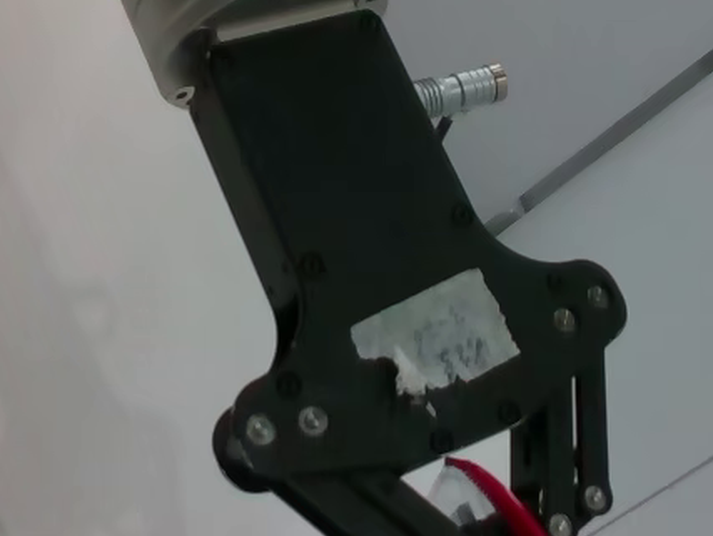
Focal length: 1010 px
The distance from the camera to the point at [424, 331] is 6.8 in.
Seen from the camera, the point at [329, 99] lies at a depth of 7.2 in.
Straight-line distance, the point at [451, 291] to the point at [329, 99]: 1.6 in.
The scene depth at the point at [595, 393] is 7.2 in.
